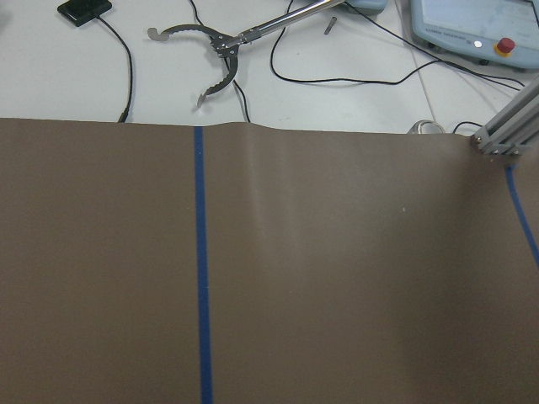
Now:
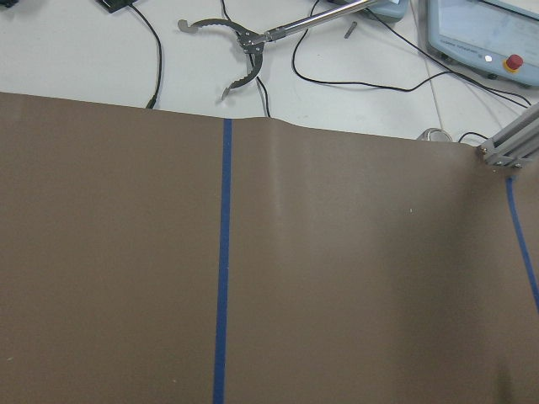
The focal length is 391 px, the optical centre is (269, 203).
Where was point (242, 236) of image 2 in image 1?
[220, 251]
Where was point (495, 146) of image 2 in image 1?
[490, 134]
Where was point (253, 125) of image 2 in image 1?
[226, 131]
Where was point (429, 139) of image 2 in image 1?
[419, 132]
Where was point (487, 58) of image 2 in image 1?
[476, 44]
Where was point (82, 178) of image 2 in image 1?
[41, 202]
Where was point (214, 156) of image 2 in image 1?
[185, 167]
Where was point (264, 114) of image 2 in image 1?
[243, 119]
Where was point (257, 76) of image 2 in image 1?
[233, 80]
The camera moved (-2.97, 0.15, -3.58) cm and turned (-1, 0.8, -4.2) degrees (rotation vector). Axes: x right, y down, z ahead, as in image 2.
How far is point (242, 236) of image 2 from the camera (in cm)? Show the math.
Match in image 1: (220, 251)
Lens distortion: small
Without the rotation = (220, 251) rotated by (1, -0.8, 4.2) degrees = (211, 240)
Disparity in x = 211 - 242 = -31 px
Pixels from centre = 211 - 269 = -58 px
Depth = (focal length × move right - pixels from centre × move ahead) / disparity = (391 × (-2.97) - (-58) × (-3.58)) / (-31) = (-1161.27 - 207.64) / (-31) = -1368.91 / (-31) = 44.2 cm
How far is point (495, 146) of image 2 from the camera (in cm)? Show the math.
Match in image 1: (490, 134)
Lens distortion: small
Without the rotation = (490, 134) rotated by (1, -0.8, 4.2) degrees = (488, 144)
Disparity in x = 488 - 495 = -7 px, too small to triangulate
Depth ≈ 54.1 cm
